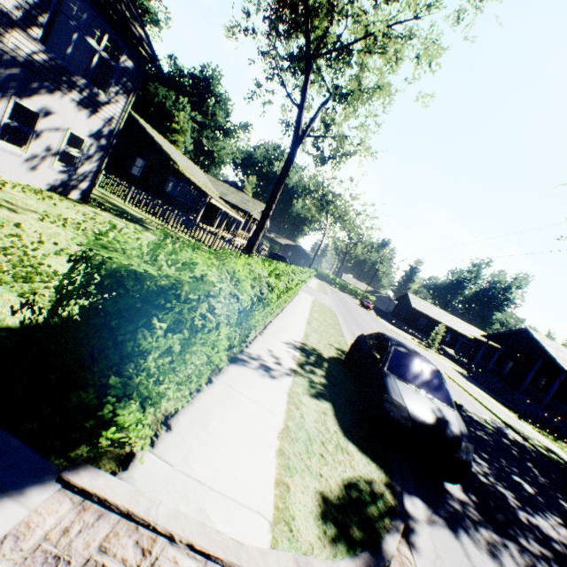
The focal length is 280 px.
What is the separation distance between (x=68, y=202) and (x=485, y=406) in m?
22.3

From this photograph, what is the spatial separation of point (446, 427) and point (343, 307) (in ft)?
84.1

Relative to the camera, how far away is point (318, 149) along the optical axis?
21312 mm

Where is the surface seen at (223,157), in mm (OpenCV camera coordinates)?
(-13111, -27679, 62156)

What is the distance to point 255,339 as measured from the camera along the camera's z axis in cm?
684

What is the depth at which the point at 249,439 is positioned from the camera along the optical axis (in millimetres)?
3404

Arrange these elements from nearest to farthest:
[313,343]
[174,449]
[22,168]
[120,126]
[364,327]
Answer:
1. [174,449]
2. [313,343]
3. [22,168]
4. [120,126]
5. [364,327]

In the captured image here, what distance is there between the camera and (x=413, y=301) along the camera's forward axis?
5144 centimetres

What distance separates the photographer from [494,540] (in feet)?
13.6

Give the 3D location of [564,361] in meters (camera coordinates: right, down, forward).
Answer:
(22.25, 6.20, 22.42)

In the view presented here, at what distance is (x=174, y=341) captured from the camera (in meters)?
2.10

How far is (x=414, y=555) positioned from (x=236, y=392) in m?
2.77

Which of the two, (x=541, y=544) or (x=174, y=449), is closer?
(x=174, y=449)

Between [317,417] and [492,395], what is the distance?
25.7m

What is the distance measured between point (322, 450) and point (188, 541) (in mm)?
2281

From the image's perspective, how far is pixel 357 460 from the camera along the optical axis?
4156 millimetres

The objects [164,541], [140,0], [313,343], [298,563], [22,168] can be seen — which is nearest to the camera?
[164,541]

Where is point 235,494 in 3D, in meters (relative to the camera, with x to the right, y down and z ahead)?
(-0.45, 1.95, 2.61)

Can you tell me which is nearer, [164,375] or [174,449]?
[164,375]

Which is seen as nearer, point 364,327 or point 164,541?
point 164,541

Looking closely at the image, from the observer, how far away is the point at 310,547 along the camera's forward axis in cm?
250

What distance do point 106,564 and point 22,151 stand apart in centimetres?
1283

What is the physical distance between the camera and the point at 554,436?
684 inches
